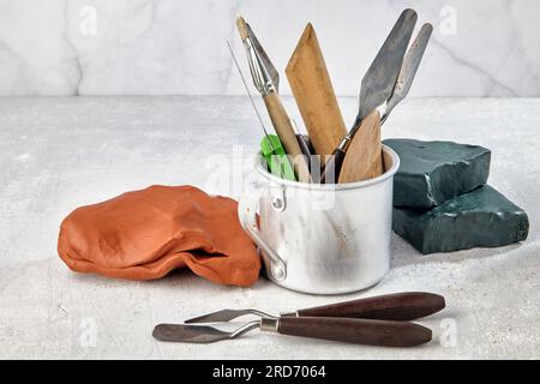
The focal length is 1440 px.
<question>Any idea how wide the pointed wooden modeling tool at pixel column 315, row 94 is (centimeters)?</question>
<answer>Somewhere near 2.5 centimeters.</answer>
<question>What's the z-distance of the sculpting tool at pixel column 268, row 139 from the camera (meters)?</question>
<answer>The camera is 0.929 meters from the sculpting tool at pixel column 268, row 139.</answer>
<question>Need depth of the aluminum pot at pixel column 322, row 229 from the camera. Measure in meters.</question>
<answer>I'd estimate 0.905 meters.</answer>
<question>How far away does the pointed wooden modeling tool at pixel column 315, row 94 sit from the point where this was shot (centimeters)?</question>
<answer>The depth is 93.8 centimeters.</answer>
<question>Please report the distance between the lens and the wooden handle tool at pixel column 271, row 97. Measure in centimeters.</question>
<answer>About 91.4 centimeters.</answer>
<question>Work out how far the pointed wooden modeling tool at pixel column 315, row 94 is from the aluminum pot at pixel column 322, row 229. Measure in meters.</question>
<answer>Roughly 0.094 meters in a straight line.</answer>
